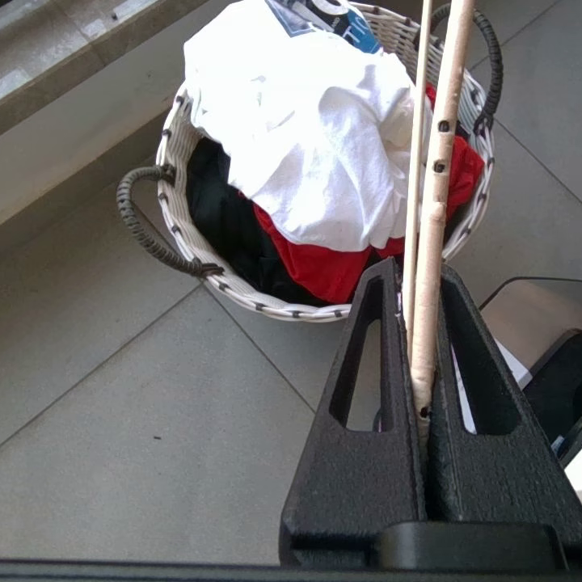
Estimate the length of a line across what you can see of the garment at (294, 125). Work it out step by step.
Real span ~ 18.2 cm
Endpoints: (288, 240), (300, 34)
Span in pixels = sqrt((300 - 288)**2 + (240 - 34)**2) = 206 px
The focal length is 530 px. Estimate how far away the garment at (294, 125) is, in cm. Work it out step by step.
Distance = focal length * real span / span in pixels = 530 * 18.2 / 206 = 46.8 cm
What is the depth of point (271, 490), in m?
0.79
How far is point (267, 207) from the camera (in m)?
0.50
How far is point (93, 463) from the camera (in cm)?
77.7
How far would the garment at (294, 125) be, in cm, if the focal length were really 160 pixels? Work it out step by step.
Distance = focal length * real span / span in pixels = 160 * 18.2 / 206 = 14.1 cm
